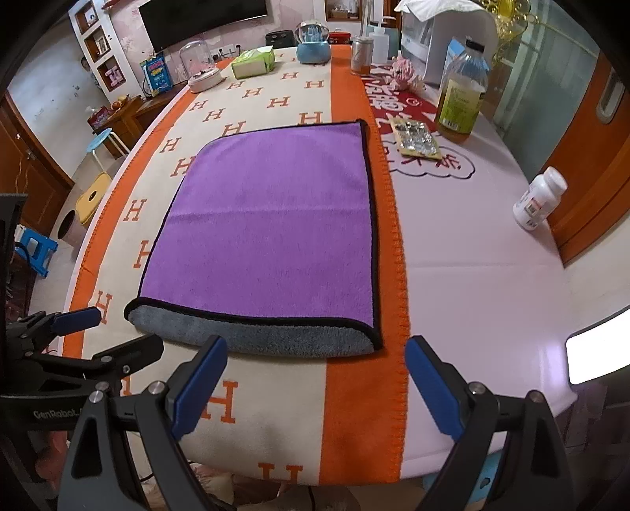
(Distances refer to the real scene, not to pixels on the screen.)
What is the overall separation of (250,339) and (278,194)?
182 mm

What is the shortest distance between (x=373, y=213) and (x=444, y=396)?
0.756 feet

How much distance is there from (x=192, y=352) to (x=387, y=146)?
38.9 cm

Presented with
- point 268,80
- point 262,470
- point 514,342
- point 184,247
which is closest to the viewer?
point 262,470

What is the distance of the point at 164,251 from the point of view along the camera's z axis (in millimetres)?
274

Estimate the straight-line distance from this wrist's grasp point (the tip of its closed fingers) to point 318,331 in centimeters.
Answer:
7.8

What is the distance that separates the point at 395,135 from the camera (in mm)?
332

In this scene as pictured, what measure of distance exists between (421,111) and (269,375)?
527mm

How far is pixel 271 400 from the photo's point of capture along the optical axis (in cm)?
20.3

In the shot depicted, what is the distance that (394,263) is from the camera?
25.0 centimetres

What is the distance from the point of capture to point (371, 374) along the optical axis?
8.18 inches

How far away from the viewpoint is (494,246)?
0.829 feet

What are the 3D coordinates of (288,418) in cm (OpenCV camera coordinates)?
(-2.6, 14.0, 19.6)

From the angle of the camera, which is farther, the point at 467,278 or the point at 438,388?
the point at 467,278

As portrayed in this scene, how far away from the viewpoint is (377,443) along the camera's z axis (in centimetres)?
17.9

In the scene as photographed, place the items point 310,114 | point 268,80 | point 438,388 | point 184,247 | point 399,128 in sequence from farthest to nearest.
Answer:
point 268,80, point 310,114, point 399,128, point 184,247, point 438,388

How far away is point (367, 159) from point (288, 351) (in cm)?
27.0

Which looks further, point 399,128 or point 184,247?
point 399,128

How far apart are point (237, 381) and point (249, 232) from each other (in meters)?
0.168

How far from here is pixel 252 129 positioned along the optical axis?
37.1 cm

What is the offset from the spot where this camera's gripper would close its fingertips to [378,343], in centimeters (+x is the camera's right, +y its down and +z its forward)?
(5.4, 2.9, 7.3)

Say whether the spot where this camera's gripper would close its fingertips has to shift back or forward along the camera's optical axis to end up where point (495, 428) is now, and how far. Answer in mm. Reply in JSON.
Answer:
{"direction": "back", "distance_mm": 80}

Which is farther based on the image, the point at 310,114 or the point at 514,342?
the point at 310,114

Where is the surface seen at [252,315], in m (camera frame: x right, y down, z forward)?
(-0.064, 0.046, 0.234)

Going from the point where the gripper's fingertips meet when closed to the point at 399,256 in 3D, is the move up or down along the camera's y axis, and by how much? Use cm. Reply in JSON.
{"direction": "up", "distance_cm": 5.1}

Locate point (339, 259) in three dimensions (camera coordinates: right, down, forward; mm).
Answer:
(24, -11, 252)

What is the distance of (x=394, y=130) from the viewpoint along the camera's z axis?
33.9 cm
